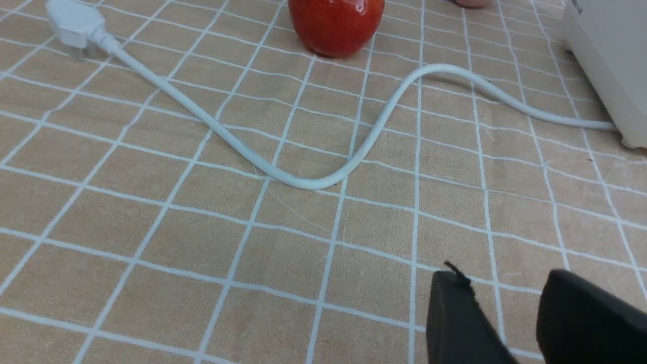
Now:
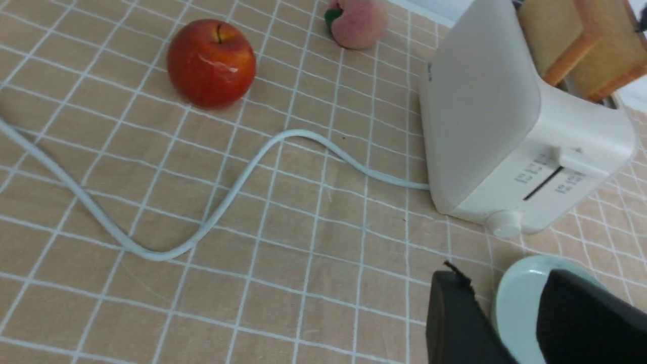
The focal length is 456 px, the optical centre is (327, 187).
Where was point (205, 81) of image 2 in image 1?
[335, 8]
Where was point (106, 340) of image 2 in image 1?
[262, 269]
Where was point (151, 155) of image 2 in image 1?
[284, 95]
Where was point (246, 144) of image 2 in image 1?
[381, 87]
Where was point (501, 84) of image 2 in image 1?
out of view
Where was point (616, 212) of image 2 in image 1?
out of view
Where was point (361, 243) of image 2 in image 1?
[544, 182]
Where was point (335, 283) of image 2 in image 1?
[525, 222]
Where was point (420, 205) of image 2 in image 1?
[605, 146]
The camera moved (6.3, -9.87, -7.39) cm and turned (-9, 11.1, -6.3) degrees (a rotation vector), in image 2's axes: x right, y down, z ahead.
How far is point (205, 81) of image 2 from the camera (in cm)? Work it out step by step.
In image 1: (335, 8)
Lens distortion: small
Without the rotation = (335, 8) rotated by (9, -11.1, 6.3) degrees = (269, -87)
Disparity in y = -87 - 81 = -168 px
Pixels from centre = -87 - 187 = -274 px
Depth = (focal length * move down - pixels from centre * move ahead) / disparity = (456 * (-9.87) - (-274) * (-7.39)) / (-168) = (-4500.72 - 2024.86) / (-168) = -6525.58 / (-168) = 38.8 cm
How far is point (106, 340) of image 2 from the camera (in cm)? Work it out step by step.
In image 1: (262, 269)
Lens distortion: small
Without the rotation = (262, 269) rotated by (9, -11.1, 6.3) degrees = (165, 186)
Disparity in y = 186 - 340 = -154 px
Pixels from centre = 186 - 187 = -1 px
Depth = (focal length * move down - pixels from centre * move ahead) / disparity = (456 * (-9.87) - (-1) * (-7.39)) / (-154) = (-4500.72 - 7.39) / (-154) = -4508.11 / (-154) = 29.3 cm
